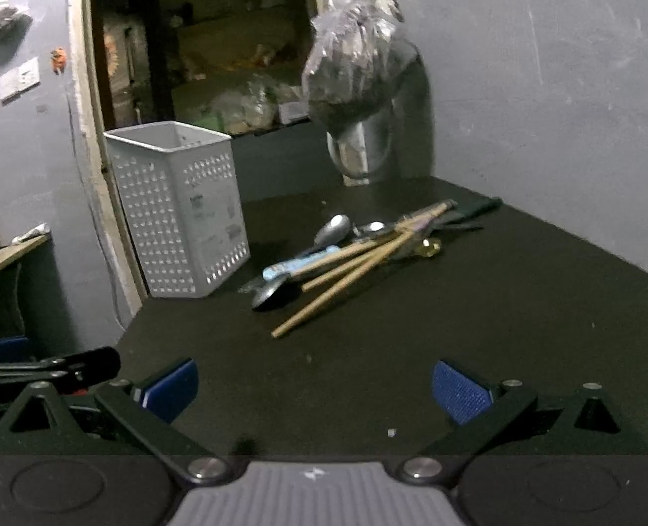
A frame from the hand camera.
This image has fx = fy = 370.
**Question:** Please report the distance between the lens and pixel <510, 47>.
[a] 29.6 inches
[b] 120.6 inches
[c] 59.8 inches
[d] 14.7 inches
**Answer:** [d]

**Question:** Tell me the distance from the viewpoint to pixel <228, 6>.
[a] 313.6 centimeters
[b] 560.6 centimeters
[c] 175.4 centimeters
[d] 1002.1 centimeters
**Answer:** [c]

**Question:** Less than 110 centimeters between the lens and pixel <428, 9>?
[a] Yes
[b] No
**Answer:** [a]

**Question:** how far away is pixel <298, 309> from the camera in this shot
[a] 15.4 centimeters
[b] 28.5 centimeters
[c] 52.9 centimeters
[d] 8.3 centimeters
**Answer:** [b]

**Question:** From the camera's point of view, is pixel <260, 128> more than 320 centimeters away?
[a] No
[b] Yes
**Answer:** [a]

